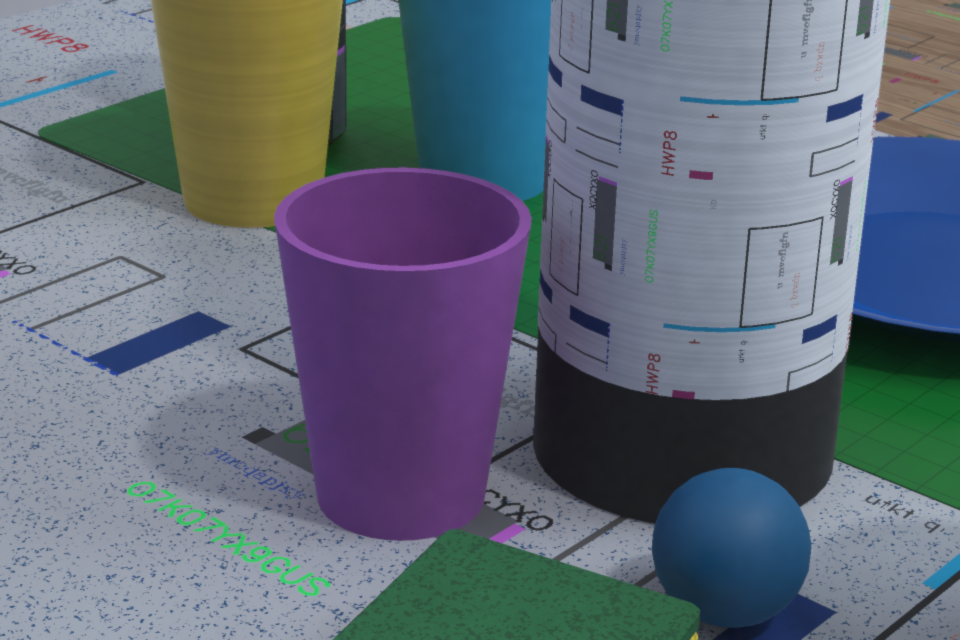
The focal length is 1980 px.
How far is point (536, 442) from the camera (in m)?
0.57
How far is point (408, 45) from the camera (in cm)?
72.2
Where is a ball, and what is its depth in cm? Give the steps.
Pixel: (732, 547)
Endpoints: (670, 498), (795, 596)
Apparent size = √((795 − 670)² + (596 − 498)²) = 159 px
True size ≈ 3.9 cm
Depth = focal length × true size / apparent size = 1980 × 3.9 / 159 = 48.6 cm
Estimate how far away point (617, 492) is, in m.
0.54
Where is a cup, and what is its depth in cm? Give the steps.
Pixel: (401, 340)
Endpoints: (297, 369), (511, 336)
Apparent size = √((511 − 297)² + (369 − 336)²) = 217 px
True size ≈ 5.7 cm
Depth = focal length × true size / apparent size = 1980 × 5.7 / 217 = 52.0 cm
